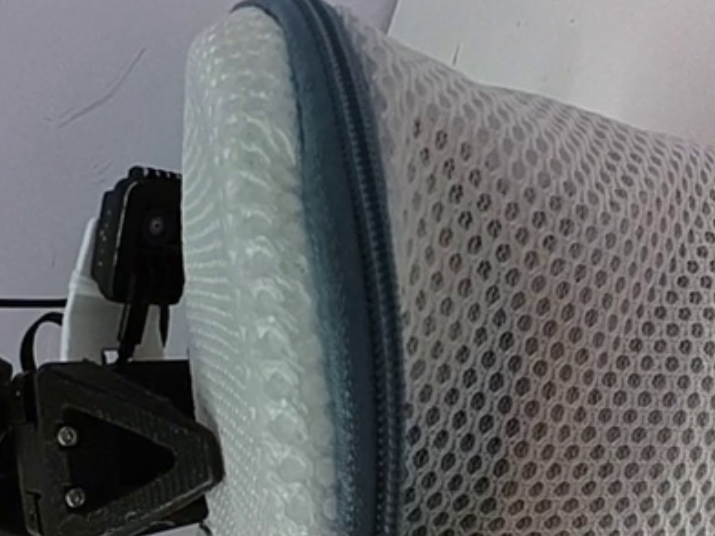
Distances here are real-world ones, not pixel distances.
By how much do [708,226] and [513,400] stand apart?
5.7cm

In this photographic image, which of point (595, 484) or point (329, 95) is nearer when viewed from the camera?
point (329, 95)

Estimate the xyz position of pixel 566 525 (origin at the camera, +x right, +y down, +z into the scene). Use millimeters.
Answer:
(33, 41, 90)

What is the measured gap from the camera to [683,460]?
9.8cm

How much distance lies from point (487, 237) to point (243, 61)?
4.1cm

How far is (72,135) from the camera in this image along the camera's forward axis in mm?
563

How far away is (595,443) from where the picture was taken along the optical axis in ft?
0.306

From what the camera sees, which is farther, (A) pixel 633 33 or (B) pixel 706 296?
(A) pixel 633 33

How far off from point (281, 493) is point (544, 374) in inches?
1.75

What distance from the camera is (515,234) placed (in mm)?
89

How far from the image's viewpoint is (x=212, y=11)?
0.618 metres

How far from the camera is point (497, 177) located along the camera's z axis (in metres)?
0.087

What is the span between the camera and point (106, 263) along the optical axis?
0.763 ft

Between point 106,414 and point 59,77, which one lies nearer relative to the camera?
point 106,414

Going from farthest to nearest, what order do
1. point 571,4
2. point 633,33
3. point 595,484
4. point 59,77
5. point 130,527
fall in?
point 59,77, point 571,4, point 633,33, point 130,527, point 595,484

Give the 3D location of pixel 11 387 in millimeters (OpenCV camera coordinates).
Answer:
(-149, 52, 239)

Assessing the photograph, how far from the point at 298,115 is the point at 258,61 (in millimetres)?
13

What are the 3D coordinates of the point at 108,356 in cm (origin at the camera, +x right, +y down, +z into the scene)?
(-9.9, 3.5, 23.4)

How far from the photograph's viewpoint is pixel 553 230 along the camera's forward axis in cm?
9.2

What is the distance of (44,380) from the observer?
18.7 cm

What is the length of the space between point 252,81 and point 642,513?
93mm

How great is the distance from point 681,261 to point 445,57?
520mm

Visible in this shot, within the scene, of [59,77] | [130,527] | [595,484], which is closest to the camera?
[595,484]
